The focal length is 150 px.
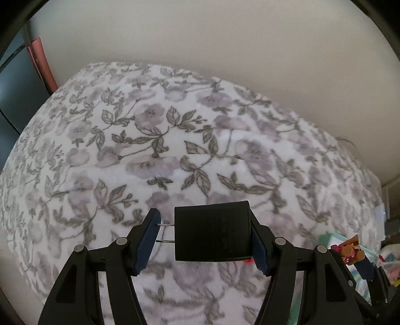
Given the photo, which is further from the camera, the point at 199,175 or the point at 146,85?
the point at 146,85

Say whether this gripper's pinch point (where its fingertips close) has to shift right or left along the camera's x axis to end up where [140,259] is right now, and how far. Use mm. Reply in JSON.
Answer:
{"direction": "left", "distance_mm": 30}

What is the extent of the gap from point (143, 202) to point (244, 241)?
0.521 feet

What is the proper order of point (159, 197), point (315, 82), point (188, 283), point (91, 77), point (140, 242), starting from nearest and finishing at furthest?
point (140, 242) → point (188, 283) → point (159, 197) → point (315, 82) → point (91, 77)

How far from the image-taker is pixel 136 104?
11.30 inches

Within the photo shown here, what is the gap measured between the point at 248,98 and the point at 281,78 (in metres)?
0.109

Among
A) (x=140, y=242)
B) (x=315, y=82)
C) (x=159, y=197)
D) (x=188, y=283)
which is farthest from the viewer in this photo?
(x=315, y=82)

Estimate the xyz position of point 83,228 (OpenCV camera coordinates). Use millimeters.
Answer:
(-179, 87, 176)

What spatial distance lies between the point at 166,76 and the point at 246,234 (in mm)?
397

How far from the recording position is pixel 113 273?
4.8 cm

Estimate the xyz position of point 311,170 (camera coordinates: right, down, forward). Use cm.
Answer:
(21.9, -0.3, 24.4)

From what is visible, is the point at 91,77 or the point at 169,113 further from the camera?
the point at 91,77

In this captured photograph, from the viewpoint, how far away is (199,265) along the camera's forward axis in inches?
6.85

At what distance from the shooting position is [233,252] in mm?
85

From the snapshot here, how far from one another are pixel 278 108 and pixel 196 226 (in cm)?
34.6

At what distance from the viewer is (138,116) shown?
0.896 feet

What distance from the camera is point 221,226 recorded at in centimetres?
9.3

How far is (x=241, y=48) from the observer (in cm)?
26.8

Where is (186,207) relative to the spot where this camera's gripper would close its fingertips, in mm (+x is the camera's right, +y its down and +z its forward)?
(-8, -11, -30)

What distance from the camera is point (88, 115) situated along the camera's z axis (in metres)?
0.273

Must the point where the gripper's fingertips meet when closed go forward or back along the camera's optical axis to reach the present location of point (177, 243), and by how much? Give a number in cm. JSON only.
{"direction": "back", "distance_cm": 3.9}

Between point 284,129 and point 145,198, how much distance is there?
296 millimetres

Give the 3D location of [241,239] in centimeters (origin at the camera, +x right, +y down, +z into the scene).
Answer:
(2.7, 4.3, 8.8)

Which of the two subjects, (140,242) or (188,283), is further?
(188,283)

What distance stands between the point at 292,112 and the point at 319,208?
0.775 ft

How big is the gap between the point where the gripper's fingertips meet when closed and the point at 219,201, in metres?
0.088

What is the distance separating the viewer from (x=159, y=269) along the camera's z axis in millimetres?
167
